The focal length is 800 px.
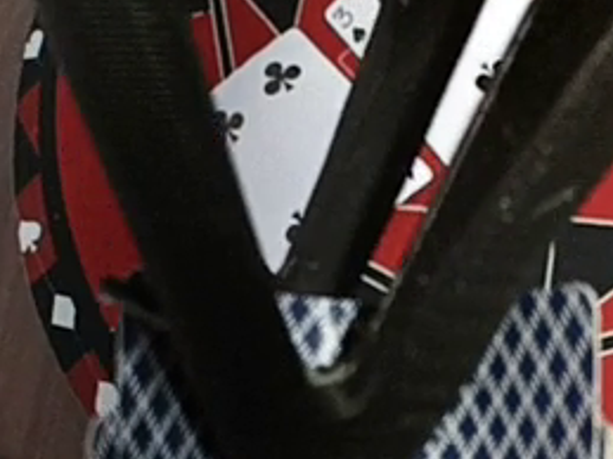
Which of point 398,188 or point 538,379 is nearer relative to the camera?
point 538,379

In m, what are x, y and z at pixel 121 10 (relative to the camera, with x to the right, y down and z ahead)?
(-0.013, -0.015, 0.052)

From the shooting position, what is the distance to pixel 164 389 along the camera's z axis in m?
0.069

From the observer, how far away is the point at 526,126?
6.6 cm

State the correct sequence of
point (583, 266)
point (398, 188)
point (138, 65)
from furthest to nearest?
point (583, 266)
point (398, 188)
point (138, 65)

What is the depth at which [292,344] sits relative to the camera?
0.066m

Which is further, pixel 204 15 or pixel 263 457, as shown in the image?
pixel 204 15

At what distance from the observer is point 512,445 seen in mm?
67

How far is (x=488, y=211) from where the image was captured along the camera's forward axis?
0.066 metres

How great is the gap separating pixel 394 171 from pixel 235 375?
52 millimetres

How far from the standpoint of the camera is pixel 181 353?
6.5cm

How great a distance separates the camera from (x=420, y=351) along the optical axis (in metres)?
0.066

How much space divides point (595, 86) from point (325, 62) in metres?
0.224

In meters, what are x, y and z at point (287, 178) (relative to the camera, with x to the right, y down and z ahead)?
(-0.006, -0.017, 0.272)

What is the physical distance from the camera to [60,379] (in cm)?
29.7

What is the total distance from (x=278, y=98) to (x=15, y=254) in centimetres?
13.3

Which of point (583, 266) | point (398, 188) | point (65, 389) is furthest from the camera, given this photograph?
point (65, 389)

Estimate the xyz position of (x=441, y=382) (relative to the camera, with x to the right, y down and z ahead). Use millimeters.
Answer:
(11, 13, 66)

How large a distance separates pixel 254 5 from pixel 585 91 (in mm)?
255

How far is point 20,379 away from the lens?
1.004 feet

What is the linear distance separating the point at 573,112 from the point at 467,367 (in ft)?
0.078

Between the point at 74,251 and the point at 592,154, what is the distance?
26.8 cm

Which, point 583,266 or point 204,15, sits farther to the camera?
point 204,15
